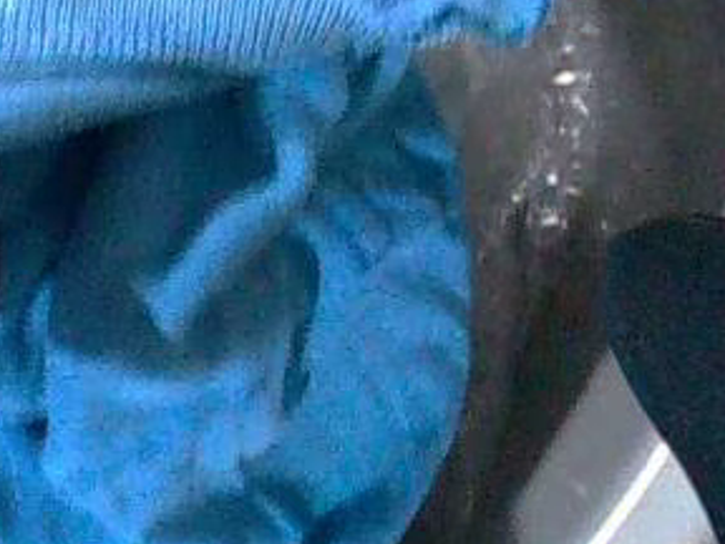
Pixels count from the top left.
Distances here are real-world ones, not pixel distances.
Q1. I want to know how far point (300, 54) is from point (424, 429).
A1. Around 6.1 cm

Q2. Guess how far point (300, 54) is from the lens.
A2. Around 8.7 cm

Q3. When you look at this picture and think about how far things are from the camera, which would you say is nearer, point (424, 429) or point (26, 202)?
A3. Point (26, 202)

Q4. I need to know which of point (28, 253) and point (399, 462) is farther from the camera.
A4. Point (399, 462)

